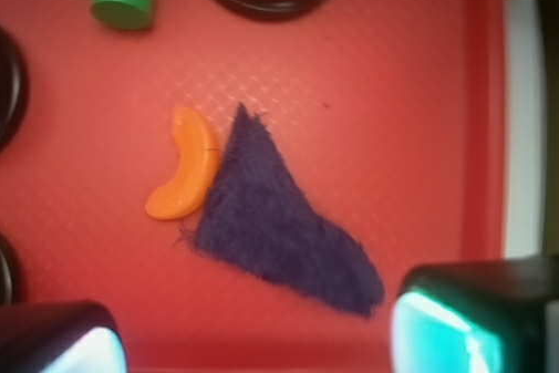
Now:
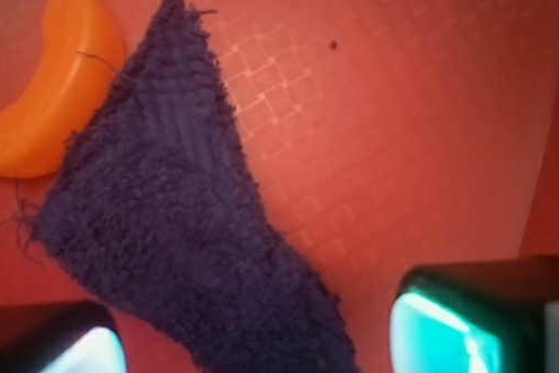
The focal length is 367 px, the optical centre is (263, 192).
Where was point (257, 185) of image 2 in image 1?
[303, 192]
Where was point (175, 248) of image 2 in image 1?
[272, 234]
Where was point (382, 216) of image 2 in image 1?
[375, 193]
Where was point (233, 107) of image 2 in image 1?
[282, 154]
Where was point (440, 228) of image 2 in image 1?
[409, 192]
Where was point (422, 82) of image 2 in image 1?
[380, 112]
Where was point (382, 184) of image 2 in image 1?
[371, 175]
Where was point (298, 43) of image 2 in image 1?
[307, 110]
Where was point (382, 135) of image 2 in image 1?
[364, 148]
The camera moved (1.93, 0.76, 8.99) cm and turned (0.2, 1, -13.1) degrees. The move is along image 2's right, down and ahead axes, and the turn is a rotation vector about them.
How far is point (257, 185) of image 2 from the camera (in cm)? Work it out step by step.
In image 1: (303, 192)
Lens distortion: small
Corrected for the turn = (303, 192) rotated by (-0.2, -1, 13.1) degrees = (295, 202)
Disparity in x = 295 - 257 = 38 px
Pixels from centre = 295 - 263 = 32 px
Depth = (focal length * move right - pixels from centre * move ahead) / disparity = (367 * 1.93 - 32 * 8.99) / 38 = (708.31 - 287.68) / 38 = 420.63 / 38 = 11.1 cm
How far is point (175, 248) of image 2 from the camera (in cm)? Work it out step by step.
In image 1: (272, 234)
Lens distortion: small
Corrected for the turn = (272, 234) rotated by (-0.2, -1, 13.1) degrees = (256, 236)
Disparity in x = 256 - 175 = 81 px
Pixels from centre = 256 - 263 = -7 px
Depth = (focal length * move right - pixels from centre * move ahead) / disparity = (367 * 1.93 - (-7) * 8.99) / 81 = (708.31 - (-62.93)) / 81 = 771.24 / 81 = 9.5 cm
